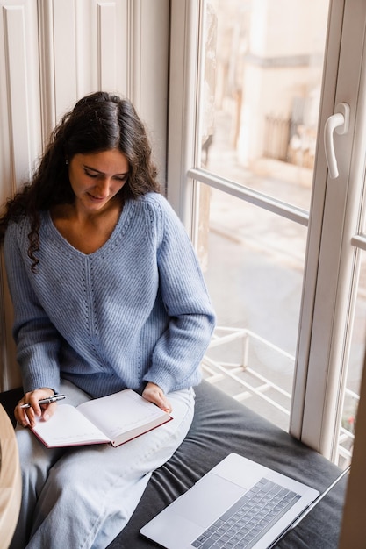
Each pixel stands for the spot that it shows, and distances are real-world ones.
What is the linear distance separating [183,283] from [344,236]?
1.39ft

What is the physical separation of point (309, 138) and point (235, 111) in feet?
1.03

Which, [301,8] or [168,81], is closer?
[301,8]

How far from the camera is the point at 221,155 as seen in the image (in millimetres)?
1985

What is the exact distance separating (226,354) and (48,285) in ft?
2.18

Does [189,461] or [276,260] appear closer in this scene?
[189,461]

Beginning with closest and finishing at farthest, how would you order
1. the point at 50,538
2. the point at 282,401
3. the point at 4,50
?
the point at 50,538 → the point at 4,50 → the point at 282,401

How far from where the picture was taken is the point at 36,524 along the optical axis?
5.00 ft

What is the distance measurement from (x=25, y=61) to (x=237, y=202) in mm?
660

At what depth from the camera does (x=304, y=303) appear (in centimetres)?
172

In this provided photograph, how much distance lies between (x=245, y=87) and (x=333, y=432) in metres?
0.90

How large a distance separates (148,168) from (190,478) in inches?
29.1

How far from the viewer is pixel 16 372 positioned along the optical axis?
2.02m

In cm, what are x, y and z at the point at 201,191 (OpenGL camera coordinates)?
(5, 24, -208)

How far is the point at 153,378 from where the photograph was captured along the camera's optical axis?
175 centimetres

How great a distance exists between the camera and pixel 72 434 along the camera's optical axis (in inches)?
62.2

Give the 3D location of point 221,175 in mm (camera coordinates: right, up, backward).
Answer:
(106, 270, -1983)

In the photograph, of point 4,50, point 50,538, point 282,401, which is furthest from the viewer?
point 282,401

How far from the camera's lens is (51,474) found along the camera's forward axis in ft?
5.12

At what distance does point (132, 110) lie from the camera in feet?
5.62

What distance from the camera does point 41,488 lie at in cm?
158

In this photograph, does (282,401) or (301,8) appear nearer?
(301,8)

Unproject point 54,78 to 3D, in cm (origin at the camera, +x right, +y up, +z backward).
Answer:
(-32, 49, -181)
